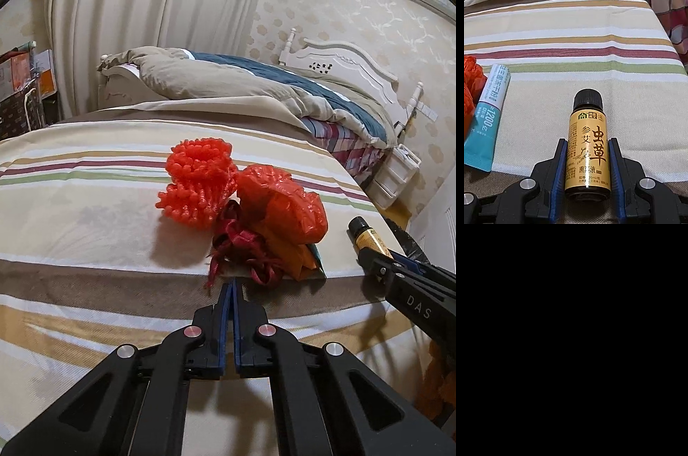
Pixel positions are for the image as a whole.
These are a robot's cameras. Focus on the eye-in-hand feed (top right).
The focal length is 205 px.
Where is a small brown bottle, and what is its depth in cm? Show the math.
Pixel: (587, 120)
Edge pixels: (567, 145), (607, 145)
Apparent size = 607 - 567 = 40 px
True size ≈ 2.2 cm
Depth = focal length · true size / apparent size = 205 · 2.2 / 40 = 11.3 cm
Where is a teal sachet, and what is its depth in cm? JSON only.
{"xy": [489, 120], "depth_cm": 13.3}
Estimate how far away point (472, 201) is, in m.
0.06
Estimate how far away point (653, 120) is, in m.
0.14
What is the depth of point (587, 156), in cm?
10.0
